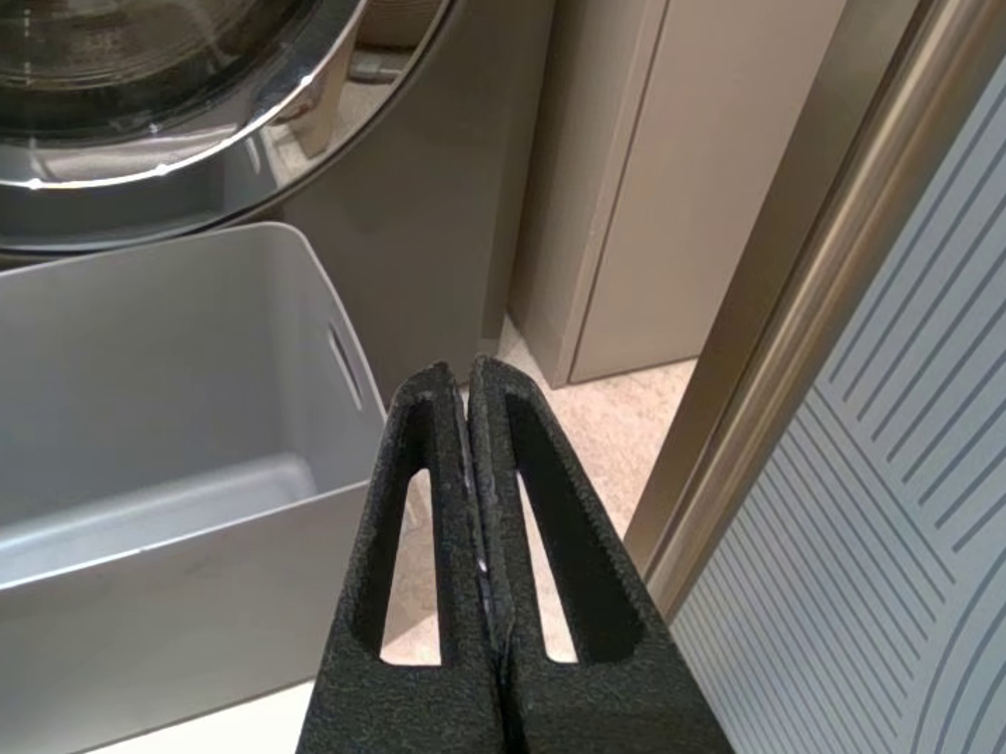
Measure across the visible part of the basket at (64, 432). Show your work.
True size ≈ 36.6 cm
Endpoints: (26, 268), (136, 734)
Size in the image = √((136 − 26)² + (734 − 268)²) = 479 px
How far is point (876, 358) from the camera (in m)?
0.376
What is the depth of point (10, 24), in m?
0.534
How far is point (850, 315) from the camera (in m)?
0.387
